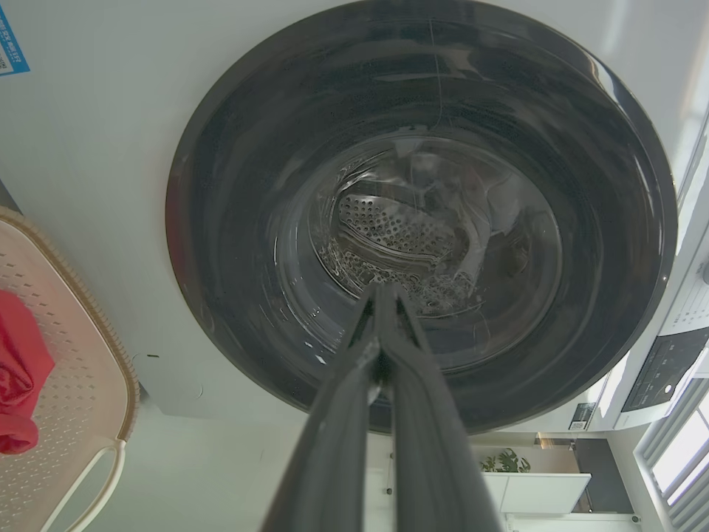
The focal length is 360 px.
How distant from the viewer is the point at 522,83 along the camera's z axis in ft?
0.842

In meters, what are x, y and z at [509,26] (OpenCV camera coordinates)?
(0.108, -0.167, 0.247)

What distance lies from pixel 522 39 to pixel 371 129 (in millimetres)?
124

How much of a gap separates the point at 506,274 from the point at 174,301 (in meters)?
0.383

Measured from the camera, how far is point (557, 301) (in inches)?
13.50

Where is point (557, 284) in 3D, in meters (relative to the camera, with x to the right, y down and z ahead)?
(0.197, 0.017, 0.336)

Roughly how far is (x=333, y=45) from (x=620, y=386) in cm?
54.9

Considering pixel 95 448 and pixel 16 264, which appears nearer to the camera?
pixel 16 264

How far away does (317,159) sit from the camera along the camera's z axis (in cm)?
32.1

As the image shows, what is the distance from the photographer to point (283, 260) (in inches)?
15.33

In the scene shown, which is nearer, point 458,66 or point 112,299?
point 458,66

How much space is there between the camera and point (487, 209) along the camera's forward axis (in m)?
0.338

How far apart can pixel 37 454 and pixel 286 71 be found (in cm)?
48.7

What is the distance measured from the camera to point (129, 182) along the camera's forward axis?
14.32 inches

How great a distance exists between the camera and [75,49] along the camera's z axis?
12.03 inches

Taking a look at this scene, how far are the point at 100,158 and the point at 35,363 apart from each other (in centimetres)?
22.0

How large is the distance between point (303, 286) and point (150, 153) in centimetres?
19.6

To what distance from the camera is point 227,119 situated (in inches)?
11.54

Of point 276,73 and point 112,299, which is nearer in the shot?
point 276,73

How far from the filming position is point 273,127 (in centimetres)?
29.7

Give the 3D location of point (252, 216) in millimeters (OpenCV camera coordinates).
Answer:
(-96, -46, 349)

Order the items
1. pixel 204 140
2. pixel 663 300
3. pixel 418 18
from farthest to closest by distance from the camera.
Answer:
pixel 663 300, pixel 204 140, pixel 418 18

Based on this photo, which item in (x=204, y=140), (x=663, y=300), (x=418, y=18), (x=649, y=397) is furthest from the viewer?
(x=649, y=397)
